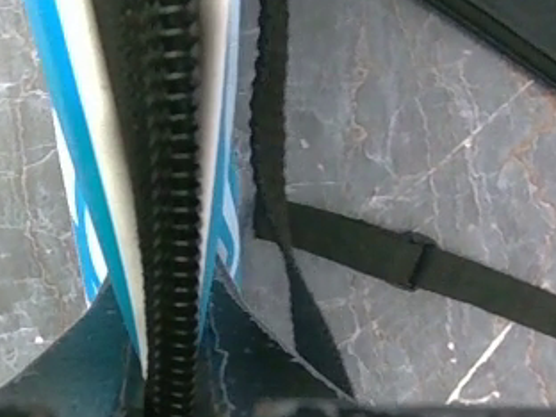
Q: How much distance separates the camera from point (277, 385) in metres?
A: 0.08 m
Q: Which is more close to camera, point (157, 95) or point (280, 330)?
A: point (157, 95)
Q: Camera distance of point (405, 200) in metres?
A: 0.32 m
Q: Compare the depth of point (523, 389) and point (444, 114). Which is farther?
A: point (523, 389)
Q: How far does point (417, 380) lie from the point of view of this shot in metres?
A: 0.35 m
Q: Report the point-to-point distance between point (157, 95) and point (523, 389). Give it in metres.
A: 0.32 m
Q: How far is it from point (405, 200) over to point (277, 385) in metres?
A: 0.25 m
